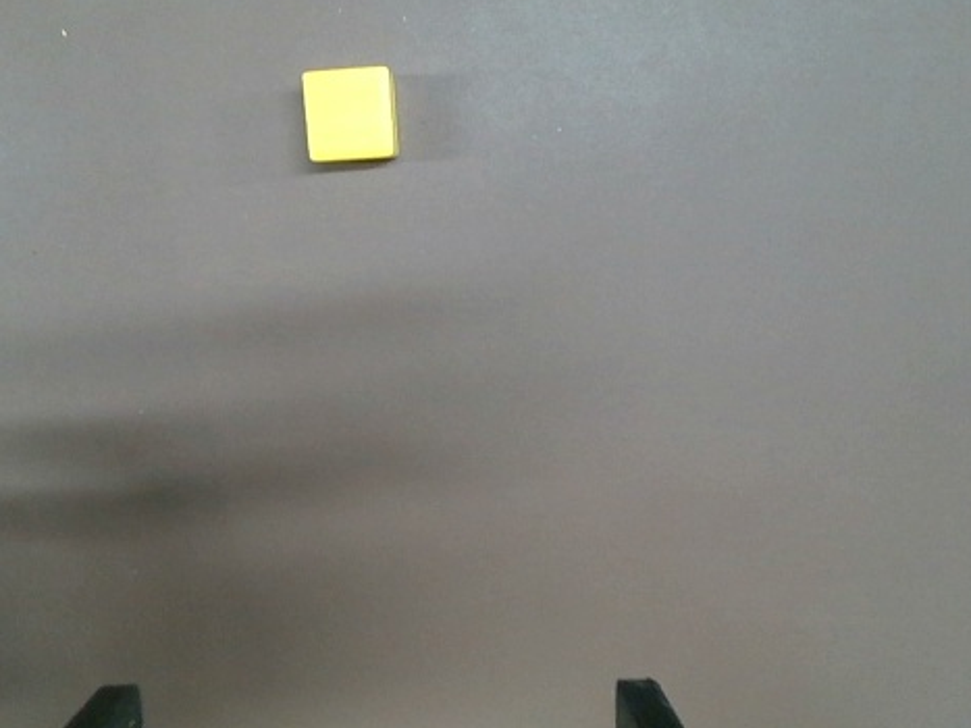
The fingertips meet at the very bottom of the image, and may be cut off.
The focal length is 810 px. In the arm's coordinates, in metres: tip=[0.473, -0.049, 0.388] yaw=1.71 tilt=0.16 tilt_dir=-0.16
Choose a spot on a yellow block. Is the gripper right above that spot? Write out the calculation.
Yellow block: at (350, 115)
Going straight down, the gripper lands at: (439, 334)
Gap right in the picture ≈ -0.050 m
Gap up in the picture ≈ 0.137 m
Picture right, in the arm's axes = (cos(yaw), sin(yaw)) = (cos(1.71), sin(1.71)) = (-0.139, 0.990)
Picture up, in the arm's axes = (-sin(yaw), cos(yaw)) = (-0.990, -0.139)
Move = gap right × picture right + gap up × picture up = -0.050 × (-0.139, 0.990) + 0.137 × (-0.990, -0.139) = (-0.129, -0.069) m
Goal = tip + move = (0.473, -0.049) + (-0.129, -0.069) = (0.344, -0.118) m
Distance to move = √((-0.129)² + (-0.069)²) = 0.146 m
Lined up (within 0.02 m)? 0.146 ≥ 0.02, so no
